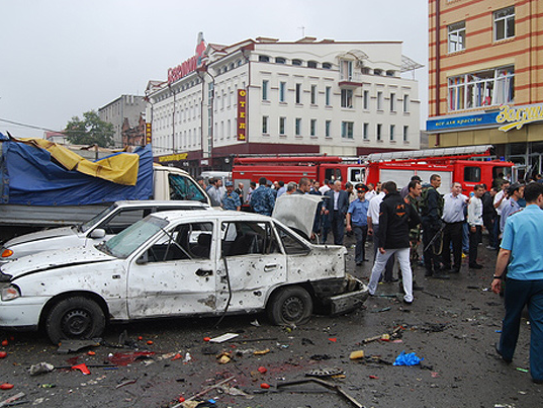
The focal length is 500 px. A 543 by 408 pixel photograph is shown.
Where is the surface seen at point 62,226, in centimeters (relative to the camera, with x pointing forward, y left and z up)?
(1065, 438, -47)

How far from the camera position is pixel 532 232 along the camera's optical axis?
196 inches

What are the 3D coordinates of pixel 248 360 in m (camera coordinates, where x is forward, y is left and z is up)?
(5.45, 0.25, -1.70)

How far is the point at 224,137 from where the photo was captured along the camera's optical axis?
49255 millimetres

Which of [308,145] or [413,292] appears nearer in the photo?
[413,292]

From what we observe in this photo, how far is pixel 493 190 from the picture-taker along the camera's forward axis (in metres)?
14.0

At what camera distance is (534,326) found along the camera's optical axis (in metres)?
4.90

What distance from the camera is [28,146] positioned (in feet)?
35.1

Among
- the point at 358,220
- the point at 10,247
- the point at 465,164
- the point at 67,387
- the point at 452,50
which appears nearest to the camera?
the point at 67,387

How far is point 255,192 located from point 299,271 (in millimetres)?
7439

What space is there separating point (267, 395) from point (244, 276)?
203 centimetres

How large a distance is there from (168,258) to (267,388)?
85.8 inches

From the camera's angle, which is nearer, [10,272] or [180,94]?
[10,272]

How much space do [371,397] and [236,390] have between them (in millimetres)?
1246

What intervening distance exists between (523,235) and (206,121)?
165ft

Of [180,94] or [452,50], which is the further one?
[180,94]

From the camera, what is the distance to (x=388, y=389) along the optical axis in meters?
4.75

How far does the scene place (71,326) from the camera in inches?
226

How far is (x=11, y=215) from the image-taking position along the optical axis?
33.6ft

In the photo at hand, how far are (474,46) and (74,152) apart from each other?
2189 centimetres

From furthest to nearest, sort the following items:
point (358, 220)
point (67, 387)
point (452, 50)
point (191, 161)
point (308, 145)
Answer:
1. point (191, 161)
2. point (308, 145)
3. point (452, 50)
4. point (358, 220)
5. point (67, 387)

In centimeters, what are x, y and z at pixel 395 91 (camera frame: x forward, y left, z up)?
(5135, -1278, 1153)

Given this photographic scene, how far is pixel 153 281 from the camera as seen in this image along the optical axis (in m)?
5.98
